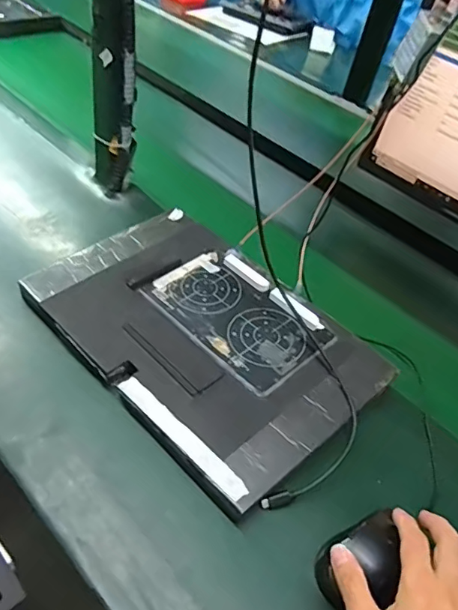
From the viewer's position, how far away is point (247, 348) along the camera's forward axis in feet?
1.851

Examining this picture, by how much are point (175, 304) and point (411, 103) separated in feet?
1.559

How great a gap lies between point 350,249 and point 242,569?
69.0 cm

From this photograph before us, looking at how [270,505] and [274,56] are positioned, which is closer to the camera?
[270,505]

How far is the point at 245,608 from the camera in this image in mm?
401

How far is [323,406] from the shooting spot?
528 mm

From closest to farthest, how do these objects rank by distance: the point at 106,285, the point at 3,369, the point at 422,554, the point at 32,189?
the point at 422,554 → the point at 3,369 → the point at 106,285 → the point at 32,189

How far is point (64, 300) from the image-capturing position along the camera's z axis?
0.588 metres

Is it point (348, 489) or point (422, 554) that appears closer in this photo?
point (422, 554)

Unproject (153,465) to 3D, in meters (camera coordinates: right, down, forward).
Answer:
(-0.074, 0.158, 0.475)

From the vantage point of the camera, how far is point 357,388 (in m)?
0.549

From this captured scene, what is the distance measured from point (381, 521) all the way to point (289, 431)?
0.117m

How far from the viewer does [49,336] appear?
56.4 cm

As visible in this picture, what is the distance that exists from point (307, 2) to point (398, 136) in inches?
39.39

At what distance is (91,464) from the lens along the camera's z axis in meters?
0.471

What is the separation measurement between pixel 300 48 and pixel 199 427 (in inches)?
49.60

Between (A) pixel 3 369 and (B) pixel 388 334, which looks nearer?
(A) pixel 3 369

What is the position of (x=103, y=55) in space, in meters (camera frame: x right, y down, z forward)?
(-0.162, -0.317, 0.663)

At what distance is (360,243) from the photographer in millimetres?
977

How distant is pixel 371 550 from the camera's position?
42.8cm

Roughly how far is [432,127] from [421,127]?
0.057 feet

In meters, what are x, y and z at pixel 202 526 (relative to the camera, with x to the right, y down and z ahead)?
(-0.024, 0.204, 0.443)

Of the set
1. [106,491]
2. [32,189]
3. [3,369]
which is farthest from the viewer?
[32,189]
